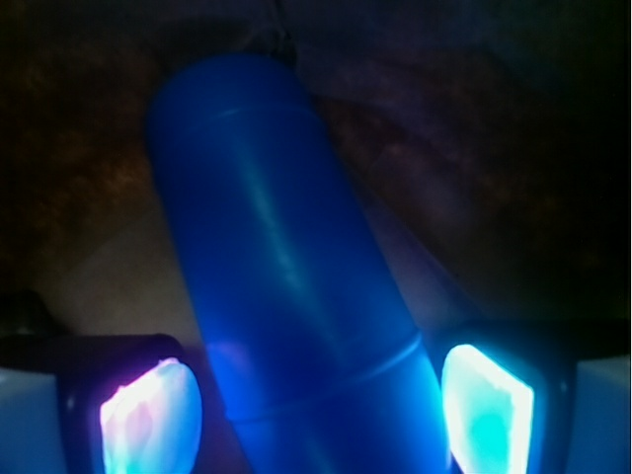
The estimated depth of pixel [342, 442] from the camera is 6.0cm.
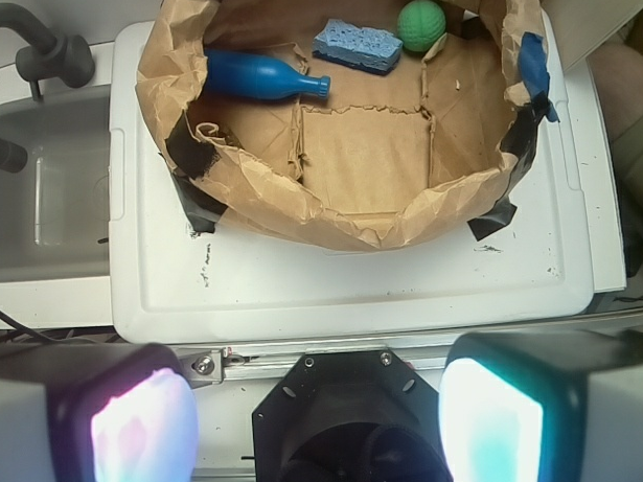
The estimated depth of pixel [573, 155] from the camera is 30.2cm.
